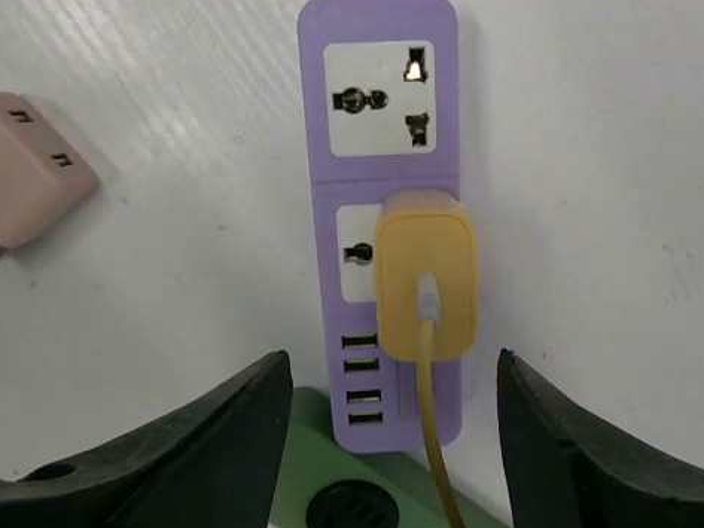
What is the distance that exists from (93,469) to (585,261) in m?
0.198

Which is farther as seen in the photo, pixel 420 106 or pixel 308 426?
pixel 308 426

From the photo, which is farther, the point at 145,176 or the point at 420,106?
the point at 145,176

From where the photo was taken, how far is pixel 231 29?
0.208 meters

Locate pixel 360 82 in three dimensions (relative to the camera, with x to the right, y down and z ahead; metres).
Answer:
(0.003, -0.055, 0.182)

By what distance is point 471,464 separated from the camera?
0.255 m

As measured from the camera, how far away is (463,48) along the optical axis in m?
0.206

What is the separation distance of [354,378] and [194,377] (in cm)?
7.5

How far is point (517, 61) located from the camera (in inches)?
8.15

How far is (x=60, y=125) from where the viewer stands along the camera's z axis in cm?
22.0

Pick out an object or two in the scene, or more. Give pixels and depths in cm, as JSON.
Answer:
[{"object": "yellow plug", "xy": [427, 274], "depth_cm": 15.4}, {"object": "purple power strip", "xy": [378, 88], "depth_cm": 18.2}]

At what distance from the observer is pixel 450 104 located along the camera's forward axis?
0.600 feet

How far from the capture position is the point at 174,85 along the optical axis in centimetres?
21.4

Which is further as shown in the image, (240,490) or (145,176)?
(145,176)

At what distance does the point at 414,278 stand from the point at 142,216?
12.1cm

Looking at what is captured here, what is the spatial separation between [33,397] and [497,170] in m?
0.210

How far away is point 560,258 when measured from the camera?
227 millimetres

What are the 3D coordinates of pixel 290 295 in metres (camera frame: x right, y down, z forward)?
(-0.024, 0.013, 0.235)
